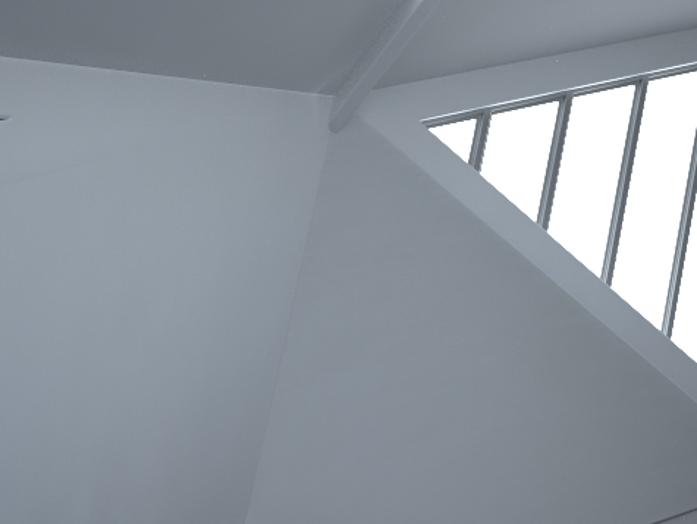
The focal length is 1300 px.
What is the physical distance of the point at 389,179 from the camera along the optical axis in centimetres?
1661

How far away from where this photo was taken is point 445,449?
1676cm

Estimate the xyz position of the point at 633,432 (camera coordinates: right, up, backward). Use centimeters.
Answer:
(403, -241, -1818)

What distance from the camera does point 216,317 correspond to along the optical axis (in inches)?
555

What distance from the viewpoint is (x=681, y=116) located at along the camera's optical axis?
19700 millimetres

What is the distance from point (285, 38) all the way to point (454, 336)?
4.99m

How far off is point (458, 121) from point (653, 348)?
4319 millimetres

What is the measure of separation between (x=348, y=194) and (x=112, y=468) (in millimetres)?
5252

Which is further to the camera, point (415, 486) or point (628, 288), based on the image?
point (628, 288)

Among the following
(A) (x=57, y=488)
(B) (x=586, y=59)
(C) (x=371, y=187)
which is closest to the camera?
(A) (x=57, y=488)

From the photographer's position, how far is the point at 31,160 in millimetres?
10785

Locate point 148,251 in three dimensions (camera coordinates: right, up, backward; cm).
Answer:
(-190, 10, -1261)

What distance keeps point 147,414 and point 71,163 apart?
9.67 feet

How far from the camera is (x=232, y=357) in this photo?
14.6 meters

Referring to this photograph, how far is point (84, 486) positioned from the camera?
12102 mm

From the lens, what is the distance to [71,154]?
37.0ft

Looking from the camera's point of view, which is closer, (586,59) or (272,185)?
(272,185)

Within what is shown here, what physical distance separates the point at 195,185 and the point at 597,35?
285 inches

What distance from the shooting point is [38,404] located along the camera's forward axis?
11272mm

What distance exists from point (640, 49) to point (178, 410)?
357 inches

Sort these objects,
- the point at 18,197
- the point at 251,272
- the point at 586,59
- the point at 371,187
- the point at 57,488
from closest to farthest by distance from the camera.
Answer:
the point at 18,197
the point at 57,488
the point at 251,272
the point at 371,187
the point at 586,59

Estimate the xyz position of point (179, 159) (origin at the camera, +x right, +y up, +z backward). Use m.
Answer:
(-1.65, 1.00, -12.93)
